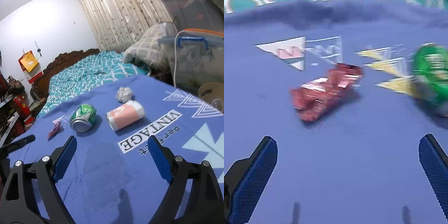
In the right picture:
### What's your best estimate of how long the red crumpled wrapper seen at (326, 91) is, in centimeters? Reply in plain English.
Roughly 8.7 cm.

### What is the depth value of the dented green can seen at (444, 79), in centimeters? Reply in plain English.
It's 23.2 cm away.

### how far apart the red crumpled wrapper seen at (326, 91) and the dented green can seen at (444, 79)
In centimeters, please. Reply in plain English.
Estimated: 13.8 cm.

